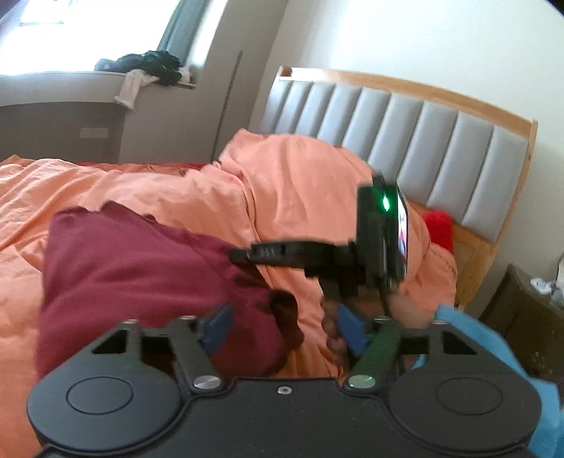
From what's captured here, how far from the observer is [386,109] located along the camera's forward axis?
1.011 metres

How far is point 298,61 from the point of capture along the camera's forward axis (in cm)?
162.5

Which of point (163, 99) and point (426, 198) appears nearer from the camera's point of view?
point (426, 198)

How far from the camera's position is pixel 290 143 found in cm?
82.3

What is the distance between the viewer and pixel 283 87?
4.606 ft

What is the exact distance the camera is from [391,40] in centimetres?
112.5

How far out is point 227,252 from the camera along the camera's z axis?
306 mm

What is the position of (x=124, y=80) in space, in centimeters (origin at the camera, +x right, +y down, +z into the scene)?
(-103.0, -104.4, 118.9)

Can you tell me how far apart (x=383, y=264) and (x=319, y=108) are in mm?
1303

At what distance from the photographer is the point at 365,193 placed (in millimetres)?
191

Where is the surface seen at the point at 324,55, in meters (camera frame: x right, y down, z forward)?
(0.251, -1.305, 1.467)

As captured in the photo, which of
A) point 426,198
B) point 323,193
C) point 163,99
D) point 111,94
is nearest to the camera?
point 323,193

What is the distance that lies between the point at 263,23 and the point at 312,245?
2.290 meters

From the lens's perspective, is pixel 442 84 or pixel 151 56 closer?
pixel 442 84

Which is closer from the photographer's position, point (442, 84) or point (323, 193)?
point (323, 193)

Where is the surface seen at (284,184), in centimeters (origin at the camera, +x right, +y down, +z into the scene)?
(-0.9, -15.1, 63.7)

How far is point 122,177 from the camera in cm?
55.1

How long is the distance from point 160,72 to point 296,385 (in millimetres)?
1898

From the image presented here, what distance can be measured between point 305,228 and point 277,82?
1.356m

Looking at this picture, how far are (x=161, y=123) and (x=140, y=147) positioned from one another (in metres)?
0.222

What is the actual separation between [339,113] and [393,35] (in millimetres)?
708

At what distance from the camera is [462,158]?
813 mm

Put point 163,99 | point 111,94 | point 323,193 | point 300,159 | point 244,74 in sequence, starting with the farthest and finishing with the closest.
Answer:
point 244,74, point 163,99, point 111,94, point 300,159, point 323,193
